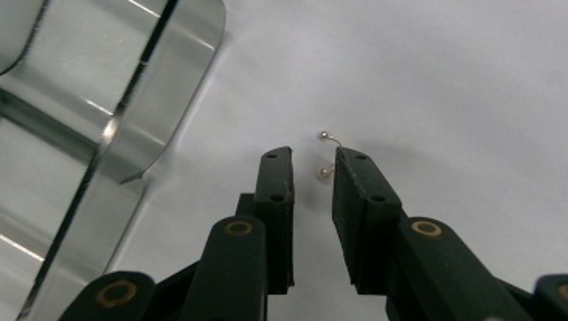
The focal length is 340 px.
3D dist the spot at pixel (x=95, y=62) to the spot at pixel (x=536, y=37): 5.9 in
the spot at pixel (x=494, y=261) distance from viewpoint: 4.8 in
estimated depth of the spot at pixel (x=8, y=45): 4.7 in
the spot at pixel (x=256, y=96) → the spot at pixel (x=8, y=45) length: 3.5 in
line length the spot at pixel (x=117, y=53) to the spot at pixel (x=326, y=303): 4.7 in
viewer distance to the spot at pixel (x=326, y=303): 5.0 in
